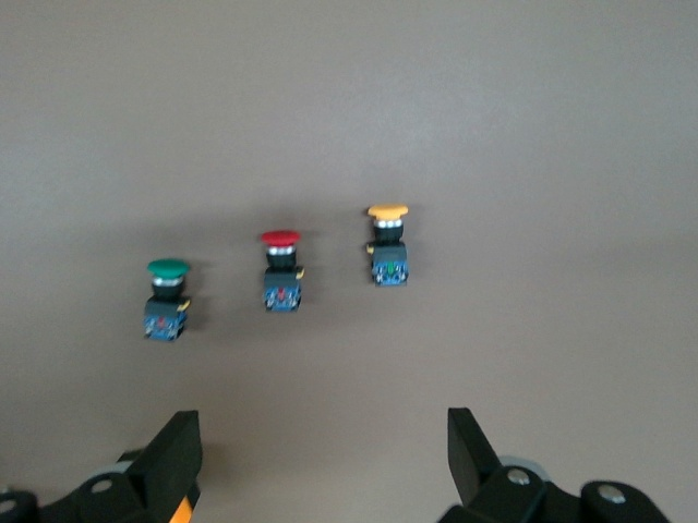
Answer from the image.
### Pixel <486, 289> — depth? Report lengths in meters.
around 0.453 meters

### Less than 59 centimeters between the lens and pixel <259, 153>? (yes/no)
yes

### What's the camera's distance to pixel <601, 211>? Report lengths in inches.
around 17.2 inches

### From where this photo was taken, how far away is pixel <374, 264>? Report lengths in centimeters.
around 41.9 centimeters

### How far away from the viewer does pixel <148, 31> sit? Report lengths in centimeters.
around 38.8 centimeters

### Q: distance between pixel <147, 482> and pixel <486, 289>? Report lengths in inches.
around 15.6 inches

